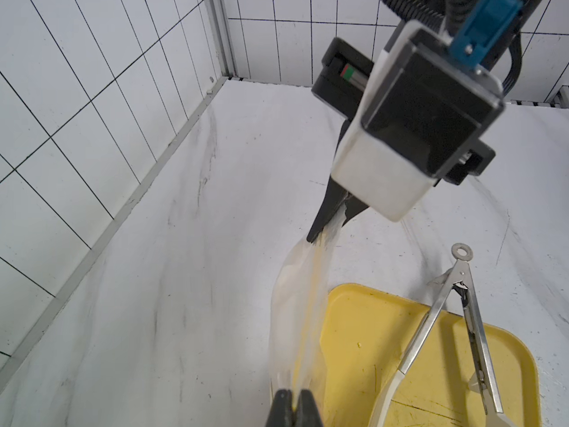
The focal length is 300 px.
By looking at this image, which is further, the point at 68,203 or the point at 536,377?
the point at 68,203

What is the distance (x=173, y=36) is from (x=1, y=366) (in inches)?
21.64

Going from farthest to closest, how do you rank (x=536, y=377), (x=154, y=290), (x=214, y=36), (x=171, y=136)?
(x=214, y=36) > (x=171, y=136) > (x=154, y=290) > (x=536, y=377)

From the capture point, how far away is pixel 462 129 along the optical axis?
0.269 ft

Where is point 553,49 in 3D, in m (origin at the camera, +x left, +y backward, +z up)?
(-0.488, -0.561, 0.278)

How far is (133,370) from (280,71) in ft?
2.191

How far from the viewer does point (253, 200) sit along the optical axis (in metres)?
0.472

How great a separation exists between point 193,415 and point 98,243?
28.0cm

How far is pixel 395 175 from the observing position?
0.094 m

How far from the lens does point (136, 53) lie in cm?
51.2

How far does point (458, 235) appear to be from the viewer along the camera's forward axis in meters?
0.406

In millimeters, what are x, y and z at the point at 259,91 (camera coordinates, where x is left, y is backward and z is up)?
(53, -664, 241)

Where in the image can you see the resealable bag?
(302,316)

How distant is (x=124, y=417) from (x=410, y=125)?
0.367 meters

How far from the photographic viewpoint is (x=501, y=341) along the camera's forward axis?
0.316 metres

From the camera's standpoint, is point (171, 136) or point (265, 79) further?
point (265, 79)

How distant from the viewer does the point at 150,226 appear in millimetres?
456

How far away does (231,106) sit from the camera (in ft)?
2.100
